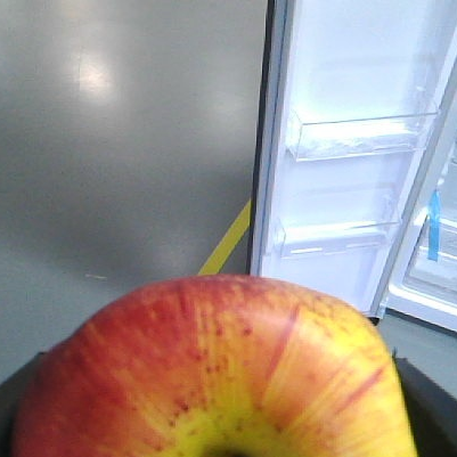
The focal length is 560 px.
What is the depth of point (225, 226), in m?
1.939
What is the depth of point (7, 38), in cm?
296.5
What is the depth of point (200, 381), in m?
0.087
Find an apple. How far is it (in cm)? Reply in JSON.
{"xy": [219, 410], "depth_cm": 8.7}
